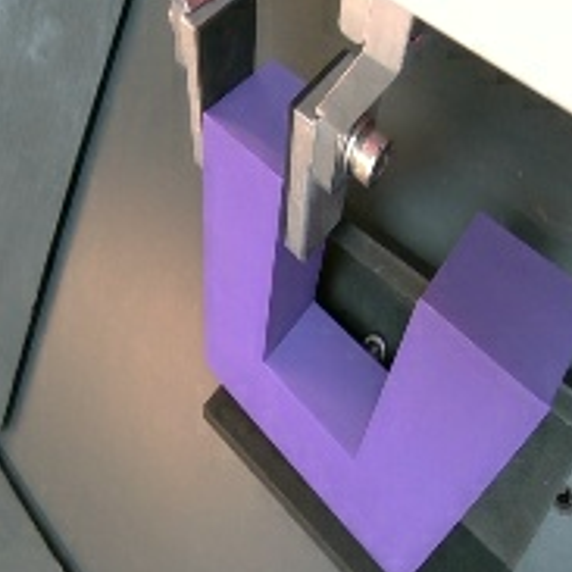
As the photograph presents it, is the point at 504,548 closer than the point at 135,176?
Yes

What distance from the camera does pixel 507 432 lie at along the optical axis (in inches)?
4.32

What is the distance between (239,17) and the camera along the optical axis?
132mm

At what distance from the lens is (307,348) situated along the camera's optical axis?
181 mm

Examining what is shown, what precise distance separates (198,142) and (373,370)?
0.09 meters

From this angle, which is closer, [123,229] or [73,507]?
[123,229]

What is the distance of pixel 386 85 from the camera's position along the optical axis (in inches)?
4.24

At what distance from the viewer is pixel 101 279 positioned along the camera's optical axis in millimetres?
283

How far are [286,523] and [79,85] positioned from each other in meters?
0.21

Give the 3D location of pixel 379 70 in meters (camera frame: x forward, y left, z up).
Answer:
(0.107, -0.020, 0.035)

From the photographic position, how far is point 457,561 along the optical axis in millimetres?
185

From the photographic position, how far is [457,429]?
0.395 feet

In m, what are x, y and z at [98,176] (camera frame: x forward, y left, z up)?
(0.283, 0.113, 0.050)

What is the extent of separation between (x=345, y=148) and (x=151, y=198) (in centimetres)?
18.0

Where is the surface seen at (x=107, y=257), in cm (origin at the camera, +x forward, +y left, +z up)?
(28.1, 10.6, 1.3)

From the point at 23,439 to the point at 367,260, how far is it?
270mm

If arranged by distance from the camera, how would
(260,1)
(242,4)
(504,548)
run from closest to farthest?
(242,4) → (504,548) → (260,1)

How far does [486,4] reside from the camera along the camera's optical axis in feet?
0.23

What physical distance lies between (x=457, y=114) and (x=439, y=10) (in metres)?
0.13

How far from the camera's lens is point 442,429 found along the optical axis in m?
0.12

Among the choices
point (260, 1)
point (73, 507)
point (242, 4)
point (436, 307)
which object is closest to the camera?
point (436, 307)

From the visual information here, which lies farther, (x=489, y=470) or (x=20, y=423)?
(x=20, y=423)
